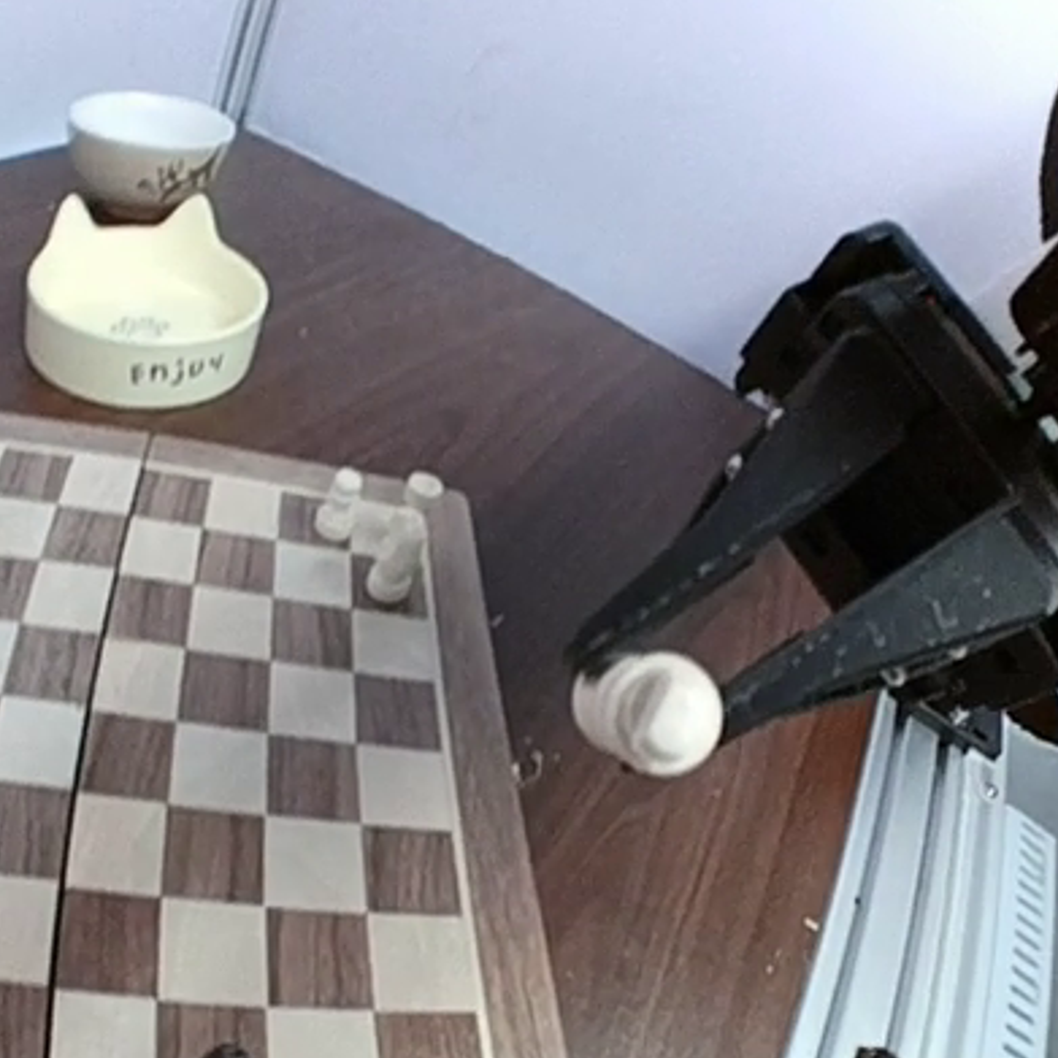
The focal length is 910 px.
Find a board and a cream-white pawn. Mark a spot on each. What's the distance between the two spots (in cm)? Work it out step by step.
Board: at (198, 805), depth ≈ 25.6 cm
Cream-white pawn: at (656, 710), depth ≈ 12.5 cm
Difference in the image plane ≈ 12.5 cm
Depth difference = 25.6 − 12.5 = 13.1 cm
Distance = √(difference in the image plane² + depth difference²) = √(12.5² + 13.1²) = 18.1 cm
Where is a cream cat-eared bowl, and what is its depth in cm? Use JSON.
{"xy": [144, 312], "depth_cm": 44.1}
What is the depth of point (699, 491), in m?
0.542
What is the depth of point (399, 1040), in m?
0.230
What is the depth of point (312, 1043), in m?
0.221
